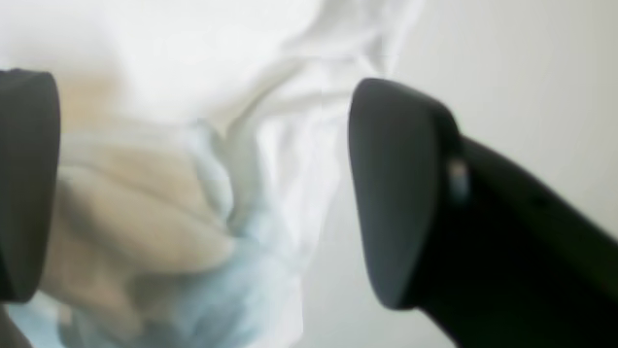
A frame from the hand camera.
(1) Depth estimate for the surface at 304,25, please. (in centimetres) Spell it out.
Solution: twenty-one centimetres
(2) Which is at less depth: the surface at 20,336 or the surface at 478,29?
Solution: the surface at 20,336
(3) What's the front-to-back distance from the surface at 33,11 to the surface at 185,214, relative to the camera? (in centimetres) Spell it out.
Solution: three centimetres
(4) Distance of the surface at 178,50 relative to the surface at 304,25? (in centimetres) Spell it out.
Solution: five centimetres
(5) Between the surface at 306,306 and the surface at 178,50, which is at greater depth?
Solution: the surface at 306,306
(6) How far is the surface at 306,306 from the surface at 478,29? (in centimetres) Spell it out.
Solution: fifteen centimetres
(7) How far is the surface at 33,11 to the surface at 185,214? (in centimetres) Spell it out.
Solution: eight centimetres
